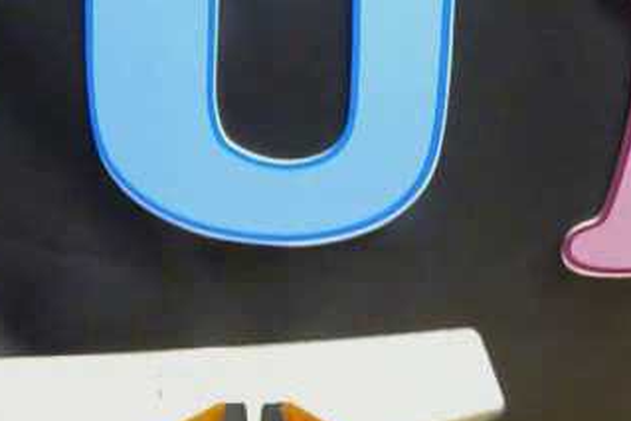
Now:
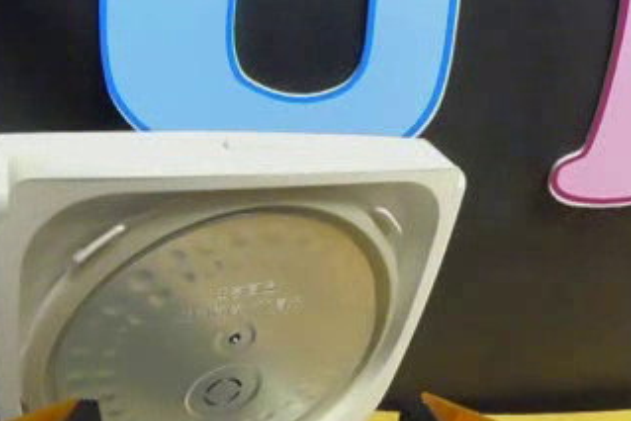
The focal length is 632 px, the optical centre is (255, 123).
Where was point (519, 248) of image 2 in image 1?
[535, 319]
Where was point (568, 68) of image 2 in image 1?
[584, 127]
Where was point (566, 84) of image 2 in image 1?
[582, 144]
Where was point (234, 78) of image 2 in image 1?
[219, 144]
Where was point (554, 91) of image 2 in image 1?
[569, 153]
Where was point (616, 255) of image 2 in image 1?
out of view
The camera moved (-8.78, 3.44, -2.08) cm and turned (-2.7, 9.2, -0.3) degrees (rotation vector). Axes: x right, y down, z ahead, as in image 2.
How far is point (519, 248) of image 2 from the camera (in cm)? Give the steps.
Same point in image 1: (535, 319)
Lens distortion: too large to triangulate
Depth by eye ≈ 53.7 cm
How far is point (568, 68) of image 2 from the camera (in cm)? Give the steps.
Same point in image 1: (584, 127)
Lens distortion: too large to triangulate
Depth by eye ≈ 46.7 cm
